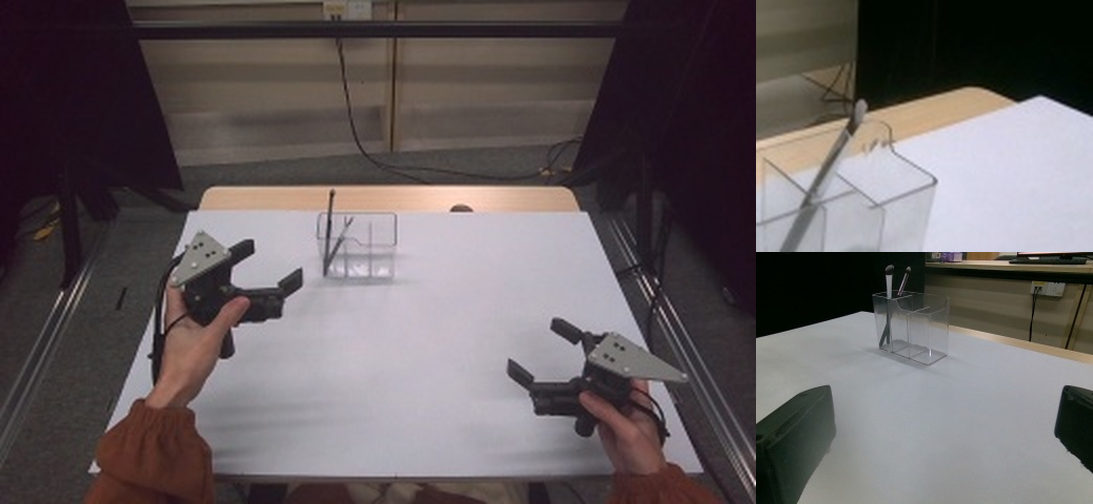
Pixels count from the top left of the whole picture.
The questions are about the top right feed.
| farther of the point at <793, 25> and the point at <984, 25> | point at <793, 25> |
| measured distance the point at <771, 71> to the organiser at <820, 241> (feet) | 5.2 |
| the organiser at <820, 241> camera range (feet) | 0.8 |
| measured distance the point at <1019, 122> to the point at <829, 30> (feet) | 4.5 |
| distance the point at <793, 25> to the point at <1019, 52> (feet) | 2.5 |
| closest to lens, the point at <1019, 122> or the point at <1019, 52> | point at <1019, 122> |
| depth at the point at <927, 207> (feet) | 1.0 |
